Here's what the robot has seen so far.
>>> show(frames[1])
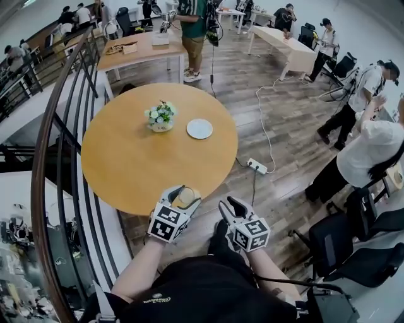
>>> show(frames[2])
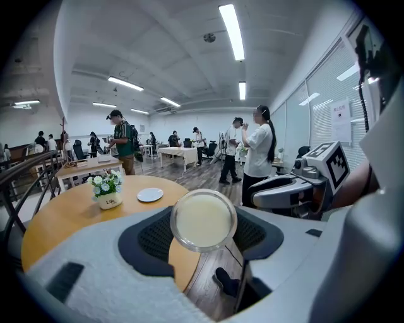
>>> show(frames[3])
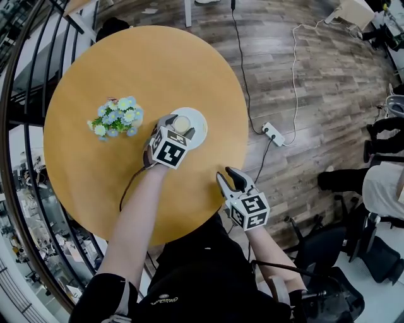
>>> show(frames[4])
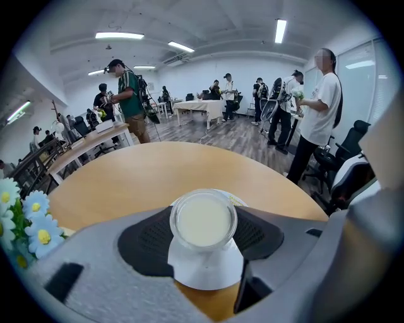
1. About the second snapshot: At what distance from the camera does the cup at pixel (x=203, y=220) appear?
0.08 m.
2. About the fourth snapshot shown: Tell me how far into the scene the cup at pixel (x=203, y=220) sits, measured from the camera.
0.08 m.
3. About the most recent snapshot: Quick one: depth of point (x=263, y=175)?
0.22 m.
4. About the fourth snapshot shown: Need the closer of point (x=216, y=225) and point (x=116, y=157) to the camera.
Point (x=216, y=225).
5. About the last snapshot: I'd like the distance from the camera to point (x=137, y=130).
1.22 m.
